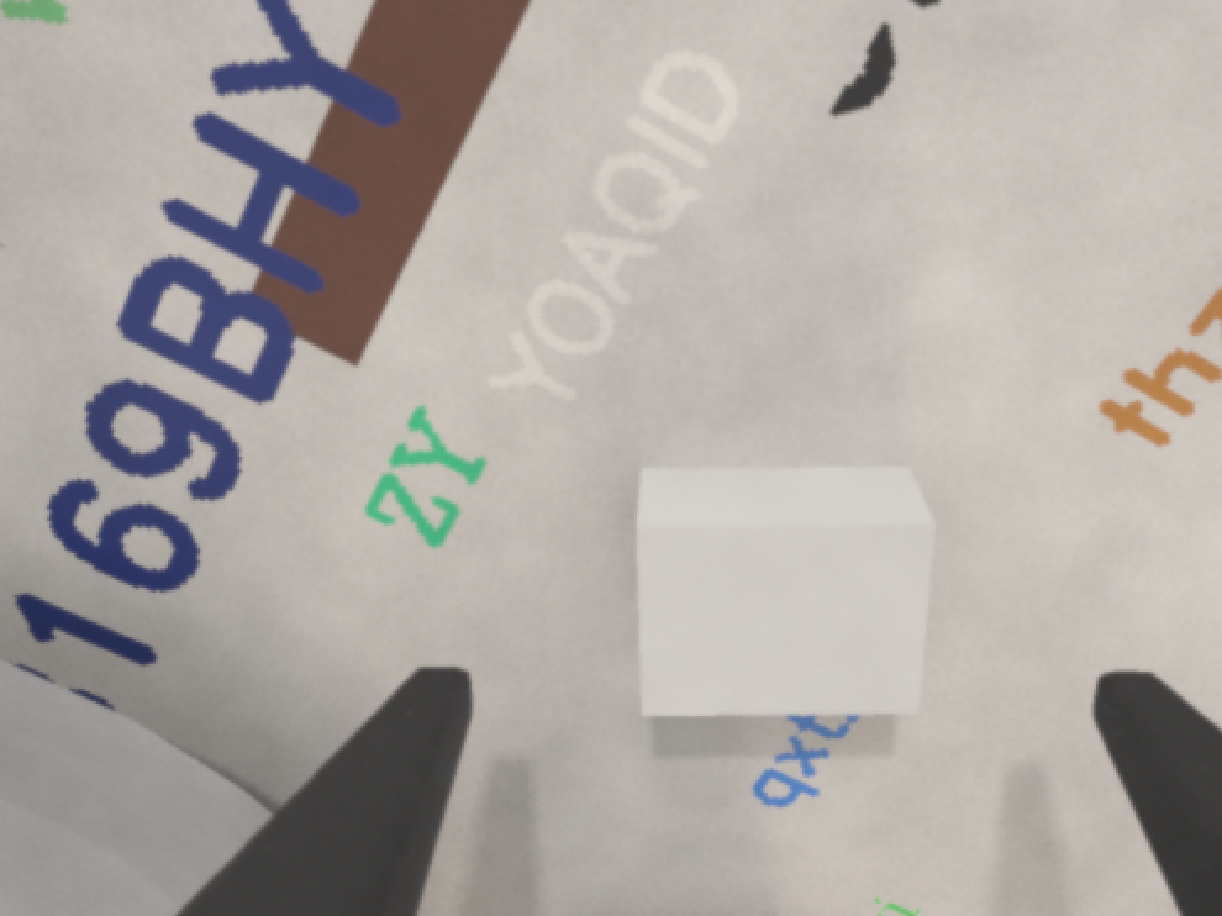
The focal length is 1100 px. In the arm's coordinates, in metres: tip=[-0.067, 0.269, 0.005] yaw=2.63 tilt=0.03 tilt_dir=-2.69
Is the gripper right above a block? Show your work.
Block: pixel (781, 591)
Spot straight below the gripper: (773, 624)
Error right in the picture ≈ 0.001 m
Error up in the picture ≈ 0.006 m
Picture right, in the arm's axes = (cos(yaw), sin(yaw)) = (cos(2.63), sin(2.63)) = (-0.872, 0.490)
Picture up, in the arm's axes = (-sin(yaw), cos(yaw)) = (-0.490, -0.872)
Move = error right · picture right + error up · picture up = 0.001 · (-0.872, 0.490) + 0.006 · (-0.490, -0.872) = (-0.004, -0.005) m
Goal = tip + move = (-0.067, 0.269) + (-0.004, -0.005) = (-0.071, 0.264) m
Length of the move = √((-0.004)² + (-0.005)²) = 0.006 m
Lined up (within 0.02 m)? 0.006 < 0.02, so yes
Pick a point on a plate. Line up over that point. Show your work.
Plate: pixel (3, 875)
Spot straight below the gripper: (773, 624)
Error right in the picture ≈ -0.137 m
Error up in the picture ≈ -0.062 m
Picture right, in the arm's axes = (cos(yaw), sin(yaw)) = (cos(2.63), sin(2.63)) = (-0.872, 0.490)
Picture up, in the arm's axes = (-sin(yaw), cos(yaw)) = (-0.490, -0.872)
Move = error right · picture right + error up · picture up = -0.137 · (-0.872, 0.490) + (-0.062) · (-0.490, -0.872) = (0.150, -0.013) m
Goal = tip + move = (-0.067, 0.269) + (0.150, -0.013) = (0.083, 0.256) m
Length of the move = √(0.150² + (-0.013)²) = 0.151 m
Lined up to begin with (within 0.02 m)? 0.151 ≥ 0.02, so no
